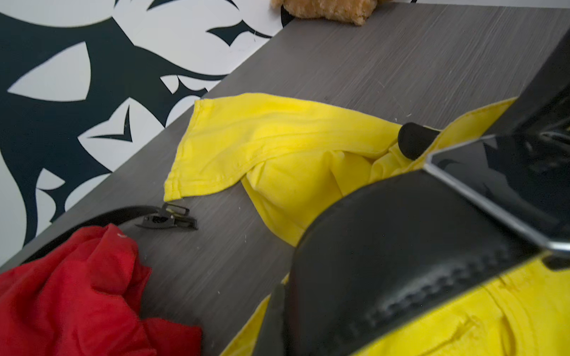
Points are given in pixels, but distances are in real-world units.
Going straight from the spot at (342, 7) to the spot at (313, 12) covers 9 centimetres.
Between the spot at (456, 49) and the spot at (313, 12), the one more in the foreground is the spot at (456, 49).
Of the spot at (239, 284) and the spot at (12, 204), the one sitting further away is the spot at (12, 204).
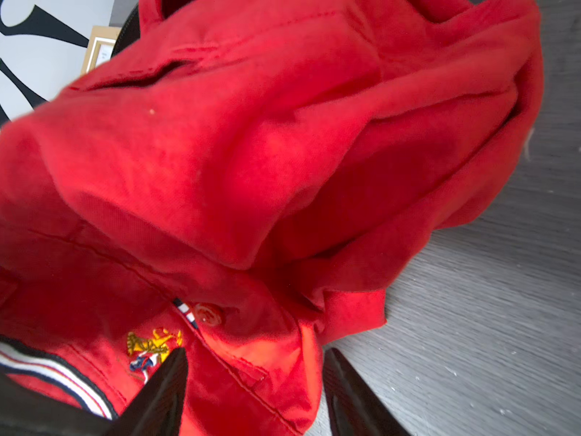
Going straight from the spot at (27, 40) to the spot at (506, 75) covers 66 centimetres.
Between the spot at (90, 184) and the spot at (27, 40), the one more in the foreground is the spot at (90, 184).
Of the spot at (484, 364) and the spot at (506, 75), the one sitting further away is the spot at (484, 364).
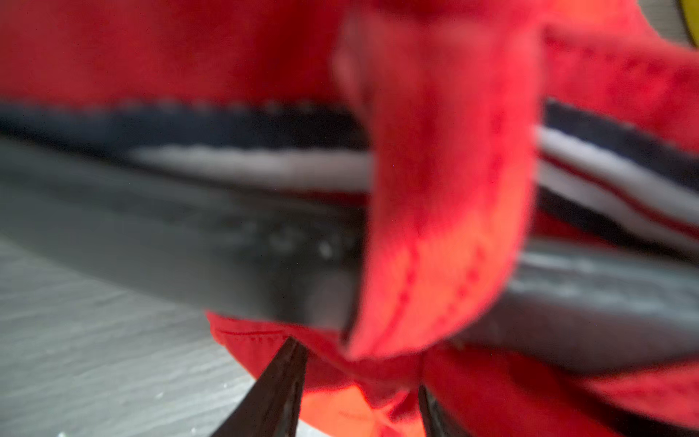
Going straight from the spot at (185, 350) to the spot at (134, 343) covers 2 centimetres.
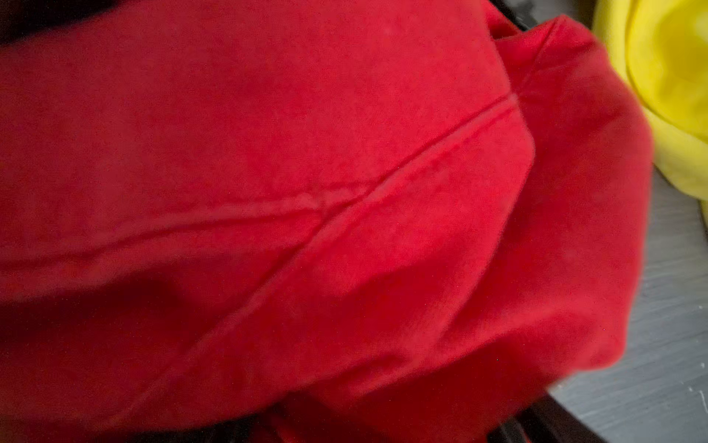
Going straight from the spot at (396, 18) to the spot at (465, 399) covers 9 centimetres.
